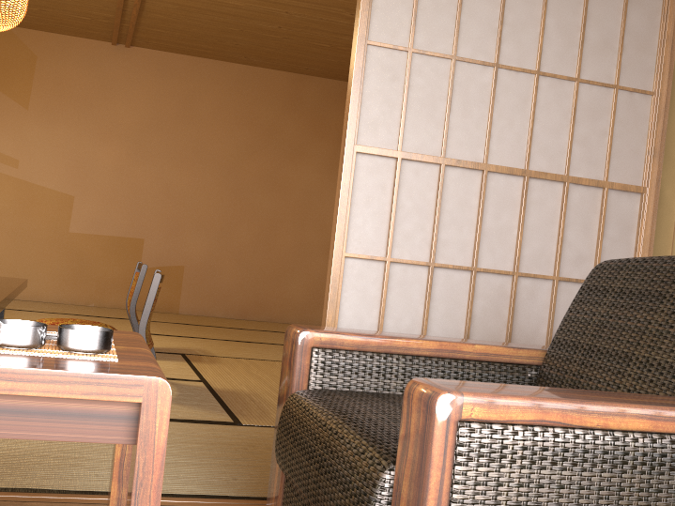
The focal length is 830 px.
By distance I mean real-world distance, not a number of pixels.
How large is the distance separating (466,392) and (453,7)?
8.08 feet

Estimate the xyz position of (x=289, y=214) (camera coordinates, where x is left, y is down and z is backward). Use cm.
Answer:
(48, -39, -834)

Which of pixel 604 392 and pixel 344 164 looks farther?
pixel 344 164

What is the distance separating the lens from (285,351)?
6.27 ft

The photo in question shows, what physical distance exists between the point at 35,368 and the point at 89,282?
6977mm

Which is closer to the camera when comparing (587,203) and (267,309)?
(587,203)

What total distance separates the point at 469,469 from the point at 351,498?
0.25 metres

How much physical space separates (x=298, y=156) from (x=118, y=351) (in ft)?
23.3

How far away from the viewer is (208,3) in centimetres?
623

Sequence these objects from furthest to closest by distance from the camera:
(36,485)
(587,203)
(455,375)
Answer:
(587,203) → (36,485) → (455,375)

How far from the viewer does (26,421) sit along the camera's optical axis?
110 cm

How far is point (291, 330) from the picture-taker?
1.89 metres

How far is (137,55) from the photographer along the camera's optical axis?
787cm

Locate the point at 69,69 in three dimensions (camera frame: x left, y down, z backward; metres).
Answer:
(2.51, -1.71, -7.69)

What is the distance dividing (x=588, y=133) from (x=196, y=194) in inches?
198

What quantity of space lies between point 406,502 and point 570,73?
10.5 ft

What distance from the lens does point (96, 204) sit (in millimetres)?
7784

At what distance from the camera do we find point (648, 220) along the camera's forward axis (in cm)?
257

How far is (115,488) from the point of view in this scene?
1570 mm

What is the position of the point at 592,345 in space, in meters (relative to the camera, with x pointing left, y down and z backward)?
(-0.55, 0.20, -1.83)

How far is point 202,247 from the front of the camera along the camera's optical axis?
8.10 meters

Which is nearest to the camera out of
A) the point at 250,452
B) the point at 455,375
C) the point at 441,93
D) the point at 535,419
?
the point at 535,419

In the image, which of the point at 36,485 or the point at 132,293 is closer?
the point at 36,485
